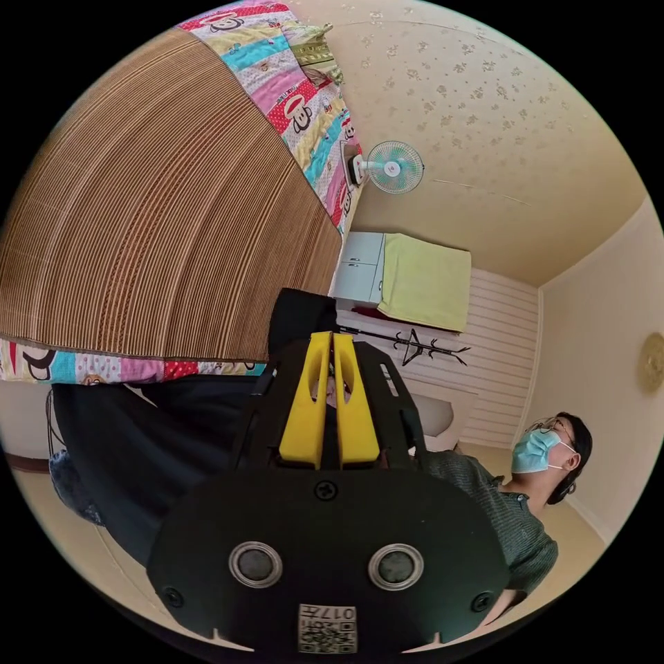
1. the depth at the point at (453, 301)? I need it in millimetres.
About 1939 millimetres.
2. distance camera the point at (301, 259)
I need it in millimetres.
About 857 millimetres.
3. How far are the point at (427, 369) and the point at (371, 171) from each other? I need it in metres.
About 2.086 metres.
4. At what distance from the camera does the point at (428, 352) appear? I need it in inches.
About 86.0 inches.
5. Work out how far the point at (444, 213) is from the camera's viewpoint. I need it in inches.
About 60.4 inches.
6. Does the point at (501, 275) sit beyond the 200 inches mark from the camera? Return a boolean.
False
